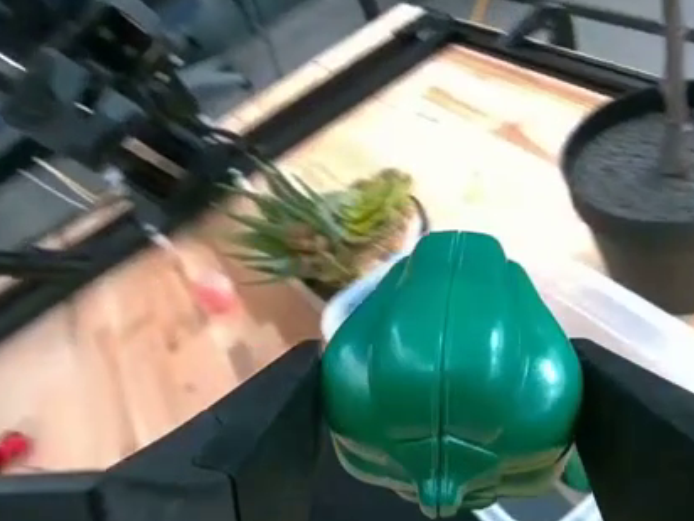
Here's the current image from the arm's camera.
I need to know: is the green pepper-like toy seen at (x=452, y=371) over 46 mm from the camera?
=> yes
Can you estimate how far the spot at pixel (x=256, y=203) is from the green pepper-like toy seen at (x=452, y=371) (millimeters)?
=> Looks like 313 mm.
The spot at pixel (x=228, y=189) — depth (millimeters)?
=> Maybe 629 mm.
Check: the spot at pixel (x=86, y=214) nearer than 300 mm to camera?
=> no
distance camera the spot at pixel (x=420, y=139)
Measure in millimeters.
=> The depth is 562 mm.
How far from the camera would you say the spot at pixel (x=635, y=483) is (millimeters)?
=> Estimated at 74 mm.
